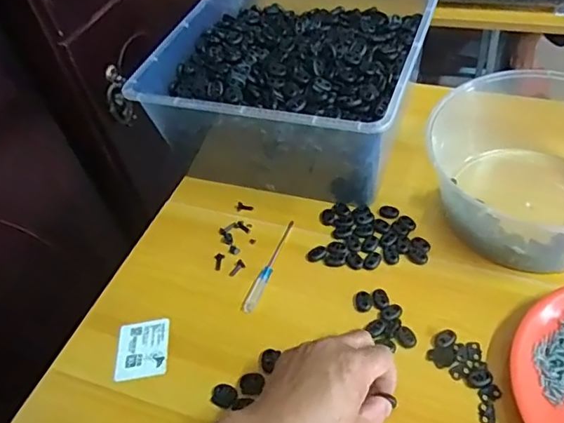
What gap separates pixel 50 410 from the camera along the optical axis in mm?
509

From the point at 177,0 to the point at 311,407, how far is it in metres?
0.65

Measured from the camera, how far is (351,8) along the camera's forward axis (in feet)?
2.43

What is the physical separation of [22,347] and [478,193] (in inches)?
22.79

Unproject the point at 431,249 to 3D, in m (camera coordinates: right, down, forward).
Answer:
(0.158, 0.040, 0.567)

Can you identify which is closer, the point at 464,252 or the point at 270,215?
the point at 464,252

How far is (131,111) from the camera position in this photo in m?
0.75

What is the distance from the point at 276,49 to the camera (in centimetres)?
68.2

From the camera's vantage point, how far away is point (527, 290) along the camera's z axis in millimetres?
528

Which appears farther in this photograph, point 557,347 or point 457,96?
point 457,96

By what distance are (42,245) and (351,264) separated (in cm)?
38.3

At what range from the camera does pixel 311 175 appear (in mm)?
642

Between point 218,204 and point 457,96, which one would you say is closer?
point 457,96

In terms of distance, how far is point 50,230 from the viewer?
697 millimetres

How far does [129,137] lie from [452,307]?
480mm

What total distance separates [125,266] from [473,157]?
0.42 metres

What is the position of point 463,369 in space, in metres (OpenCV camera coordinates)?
(0.163, 0.141, 0.481)

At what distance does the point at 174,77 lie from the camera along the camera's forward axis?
0.67 meters

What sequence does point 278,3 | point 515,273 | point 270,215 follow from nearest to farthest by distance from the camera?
point 515,273 < point 270,215 < point 278,3

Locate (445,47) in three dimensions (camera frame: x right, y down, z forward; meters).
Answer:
(0.538, -0.539, 1.726)

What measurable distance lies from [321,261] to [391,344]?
0.12 m

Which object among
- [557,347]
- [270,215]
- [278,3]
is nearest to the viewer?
[557,347]

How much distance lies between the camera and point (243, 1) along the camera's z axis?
0.78m
